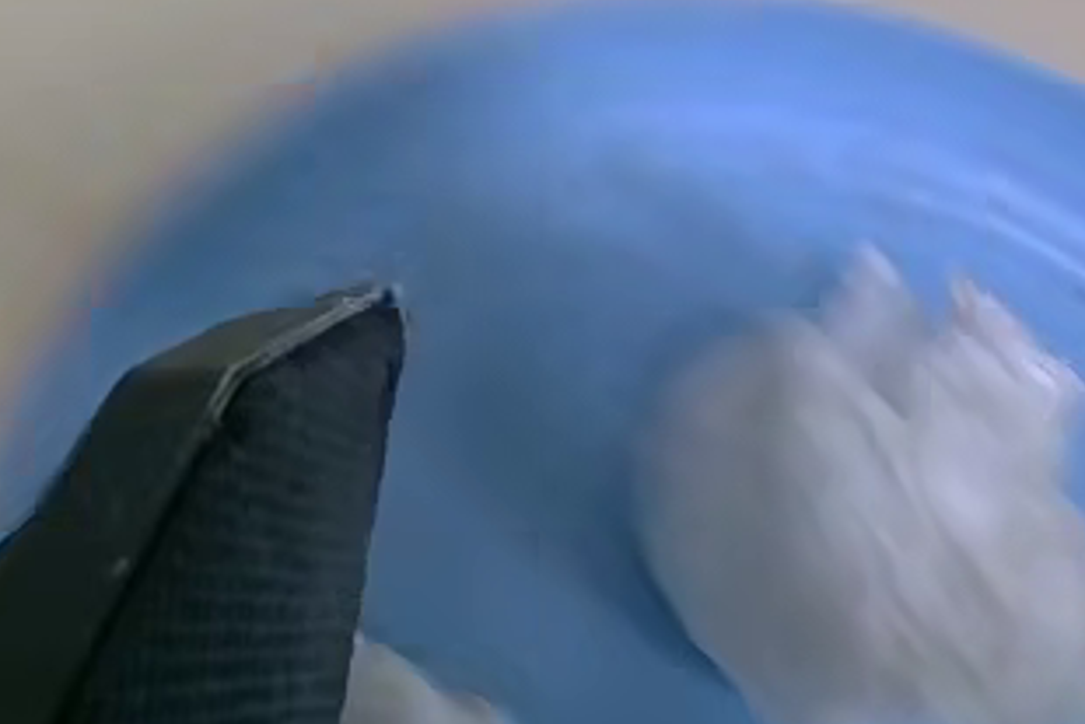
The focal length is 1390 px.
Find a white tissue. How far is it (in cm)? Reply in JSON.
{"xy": [869, 540], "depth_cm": 14.6}
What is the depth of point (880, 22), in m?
0.21
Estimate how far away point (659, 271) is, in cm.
18.5
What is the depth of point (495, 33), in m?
0.17
